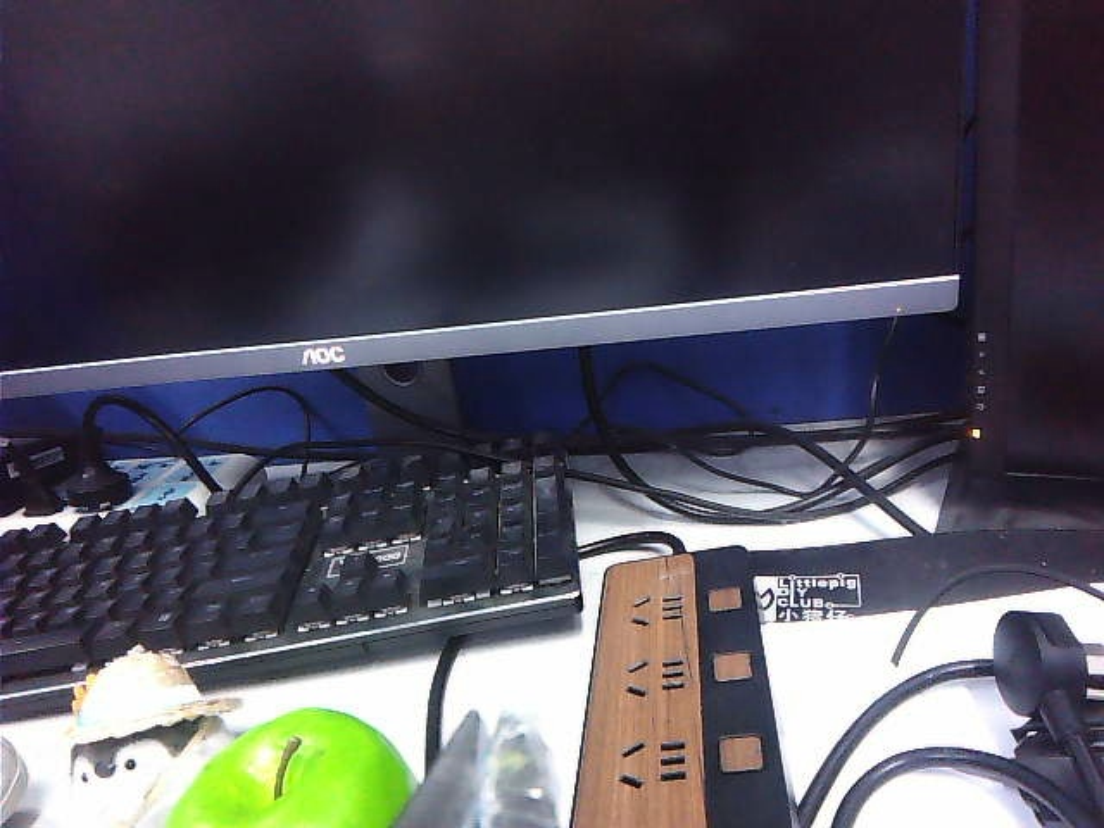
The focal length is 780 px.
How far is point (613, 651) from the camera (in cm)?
32.7
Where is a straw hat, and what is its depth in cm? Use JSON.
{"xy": [144, 690], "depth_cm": 30.3}
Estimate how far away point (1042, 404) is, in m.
0.377
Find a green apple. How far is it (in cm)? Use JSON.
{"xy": [313, 768], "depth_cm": 24.2}
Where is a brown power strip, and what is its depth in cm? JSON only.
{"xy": [668, 759], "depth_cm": 26.6}
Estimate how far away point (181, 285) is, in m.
0.409
